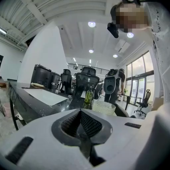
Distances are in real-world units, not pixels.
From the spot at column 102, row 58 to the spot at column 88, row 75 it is 6.20 m.
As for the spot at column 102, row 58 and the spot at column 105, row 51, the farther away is the spot at column 102, row 58.
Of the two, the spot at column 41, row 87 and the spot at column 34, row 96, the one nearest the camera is the spot at column 34, row 96.
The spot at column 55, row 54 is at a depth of 2.00 m.
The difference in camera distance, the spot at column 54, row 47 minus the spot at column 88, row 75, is 0.71 m.
